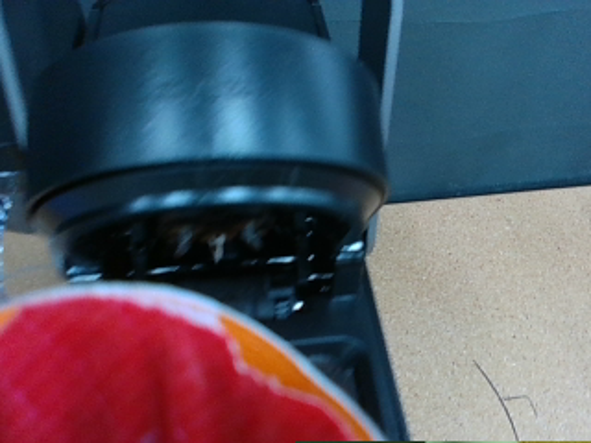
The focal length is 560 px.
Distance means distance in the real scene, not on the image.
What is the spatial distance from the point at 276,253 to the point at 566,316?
414mm

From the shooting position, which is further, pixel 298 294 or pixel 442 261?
pixel 442 261

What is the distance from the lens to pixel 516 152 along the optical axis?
63.5 cm

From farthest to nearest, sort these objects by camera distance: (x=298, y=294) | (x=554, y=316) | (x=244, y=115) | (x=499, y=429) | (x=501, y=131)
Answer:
(x=501, y=131), (x=554, y=316), (x=499, y=429), (x=298, y=294), (x=244, y=115)

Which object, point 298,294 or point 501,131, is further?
point 501,131

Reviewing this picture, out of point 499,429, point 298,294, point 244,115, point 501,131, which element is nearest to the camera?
point 244,115

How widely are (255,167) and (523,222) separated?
1.803 feet

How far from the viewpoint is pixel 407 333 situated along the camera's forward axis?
1.709 feet

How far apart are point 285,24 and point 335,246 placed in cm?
13.9

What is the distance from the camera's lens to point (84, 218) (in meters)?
0.137

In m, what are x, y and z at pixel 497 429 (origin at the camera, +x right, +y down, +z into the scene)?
(0.158, 0.171, 0.468)

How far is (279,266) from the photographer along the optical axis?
22.9cm

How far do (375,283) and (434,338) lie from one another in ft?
0.252

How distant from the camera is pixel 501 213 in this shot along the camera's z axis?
625mm

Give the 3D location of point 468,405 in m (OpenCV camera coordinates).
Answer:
(0.138, 0.155, 0.480)

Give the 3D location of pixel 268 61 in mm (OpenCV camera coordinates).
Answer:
(-8, -37, 132)

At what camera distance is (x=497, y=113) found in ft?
1.946

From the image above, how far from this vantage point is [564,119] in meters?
0.619

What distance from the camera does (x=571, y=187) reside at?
25.83 inches

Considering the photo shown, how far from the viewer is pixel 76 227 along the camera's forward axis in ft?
0.463

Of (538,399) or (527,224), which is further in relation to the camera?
(527,224)

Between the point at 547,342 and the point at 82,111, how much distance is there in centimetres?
49.7

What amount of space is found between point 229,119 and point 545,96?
1.799ft
